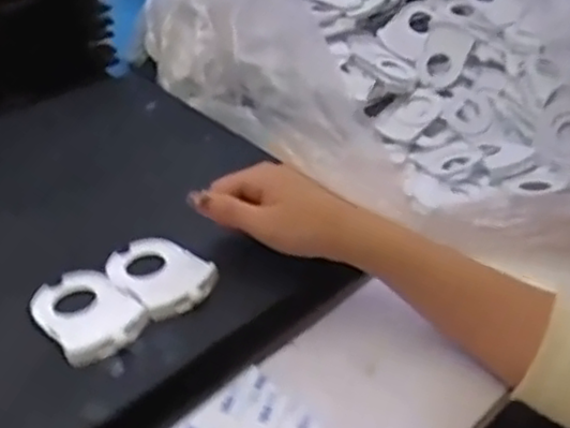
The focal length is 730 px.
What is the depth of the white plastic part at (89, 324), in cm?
49.9
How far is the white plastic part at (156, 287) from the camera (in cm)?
53.6
